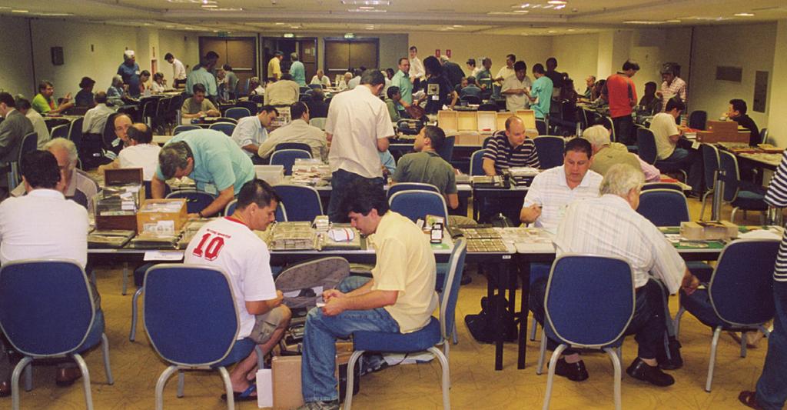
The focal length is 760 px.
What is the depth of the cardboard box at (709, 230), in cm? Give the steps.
Edge pixels: (679, 231), (739, 230)
Actual span ~ 35.5 cm
Apparent span = sqrt((739 - 679)**2 + (231 - 230)**2) = 60 px
Distance from the camera = focal length * actual span / apparent span = 760 * 35.5 / 60 = 449.7 cm
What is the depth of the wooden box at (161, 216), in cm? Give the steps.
Edge pixels: (136, 216), (187, 216)
Actual span ~ 30.2 cm
Apparent span = 187 - 136 = 51 px
Distance from the camera = focal length * actual span / apparent span = 760 * 30.2 / 51 = 450.0 cm
